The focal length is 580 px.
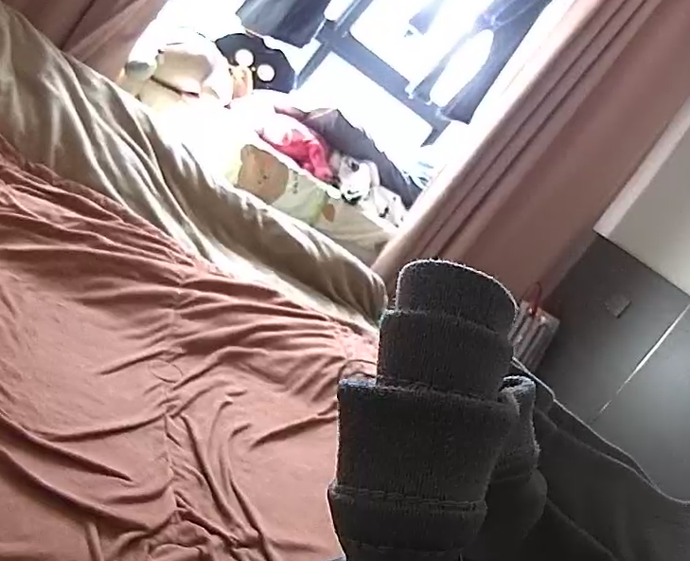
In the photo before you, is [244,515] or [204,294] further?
[204,294]

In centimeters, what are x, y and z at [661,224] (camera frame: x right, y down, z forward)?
(127.0, -26.3, 210.9)

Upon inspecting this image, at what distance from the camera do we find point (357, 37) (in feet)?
7.961

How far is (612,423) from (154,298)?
1.665 metres

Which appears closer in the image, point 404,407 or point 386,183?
point 404,407

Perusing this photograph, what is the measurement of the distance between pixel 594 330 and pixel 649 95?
1007mm

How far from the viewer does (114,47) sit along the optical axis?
1.478 meters

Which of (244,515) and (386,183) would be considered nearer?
(244,515)

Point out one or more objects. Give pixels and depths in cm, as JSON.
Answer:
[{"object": "bed", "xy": [14, 321], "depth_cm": 67.1}]

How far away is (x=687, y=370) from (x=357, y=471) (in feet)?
6.742

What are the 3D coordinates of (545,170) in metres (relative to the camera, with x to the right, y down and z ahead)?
(0.745, -0.432, 2.080)

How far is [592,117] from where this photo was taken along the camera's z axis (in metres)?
2.036

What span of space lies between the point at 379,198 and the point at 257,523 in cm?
172.7

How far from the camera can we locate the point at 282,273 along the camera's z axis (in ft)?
4.785

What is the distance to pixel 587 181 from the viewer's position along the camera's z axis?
216.2 cm

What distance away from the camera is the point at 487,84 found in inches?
90.43

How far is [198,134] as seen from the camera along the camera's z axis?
1.731 m

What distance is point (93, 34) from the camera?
1422 millimetres
